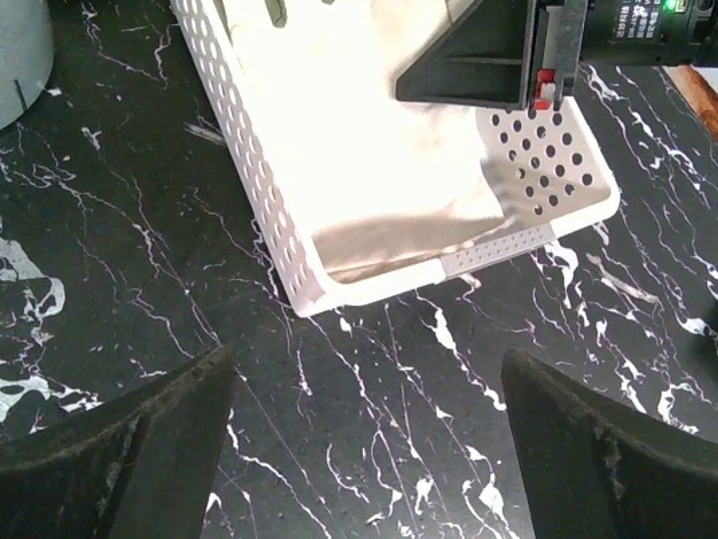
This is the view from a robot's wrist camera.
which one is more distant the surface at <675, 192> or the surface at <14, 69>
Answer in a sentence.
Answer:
The farther one is the surface at <675, 192>.
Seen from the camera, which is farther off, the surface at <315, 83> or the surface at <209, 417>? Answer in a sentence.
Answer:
The farther one is the surface at <315, 83>.
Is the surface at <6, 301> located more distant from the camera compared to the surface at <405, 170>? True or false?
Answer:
False
